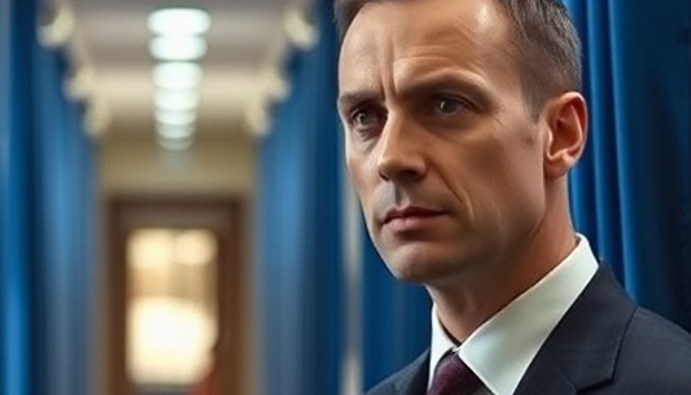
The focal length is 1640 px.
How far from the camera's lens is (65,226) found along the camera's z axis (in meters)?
9.37

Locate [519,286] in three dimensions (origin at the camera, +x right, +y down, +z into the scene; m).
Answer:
(0.16, 0.08, 1.51)

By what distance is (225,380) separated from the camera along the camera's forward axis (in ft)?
49.1

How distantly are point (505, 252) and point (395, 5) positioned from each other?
0.25m

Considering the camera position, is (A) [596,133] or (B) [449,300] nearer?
(B) [449,300]

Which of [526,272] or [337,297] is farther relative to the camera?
[337,297]

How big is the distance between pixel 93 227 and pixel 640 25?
34.9ft

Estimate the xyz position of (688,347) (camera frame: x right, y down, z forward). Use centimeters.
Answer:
(29, 13, 143)

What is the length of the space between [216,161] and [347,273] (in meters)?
7.49

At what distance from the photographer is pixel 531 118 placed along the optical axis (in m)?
1.50

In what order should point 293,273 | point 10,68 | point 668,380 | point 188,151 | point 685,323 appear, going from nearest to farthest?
point 668,380 → point 685,323 → point 10,68 → point 293,273 → point 188,151

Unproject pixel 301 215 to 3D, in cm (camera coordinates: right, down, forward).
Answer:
(-23, 9, 842)

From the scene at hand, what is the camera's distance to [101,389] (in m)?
14.3

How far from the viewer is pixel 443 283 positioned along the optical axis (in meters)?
1.50

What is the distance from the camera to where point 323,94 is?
6881mm

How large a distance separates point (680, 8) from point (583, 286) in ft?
2.77

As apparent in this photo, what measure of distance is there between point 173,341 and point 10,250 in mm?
18627

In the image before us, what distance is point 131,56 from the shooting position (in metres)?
9.52

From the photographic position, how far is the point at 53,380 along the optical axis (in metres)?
7.79

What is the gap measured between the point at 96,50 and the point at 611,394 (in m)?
8.17

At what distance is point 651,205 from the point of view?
7.20 ft

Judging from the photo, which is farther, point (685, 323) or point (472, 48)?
point (685, 323)

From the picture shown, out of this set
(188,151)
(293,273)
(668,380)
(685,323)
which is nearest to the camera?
(668,380)
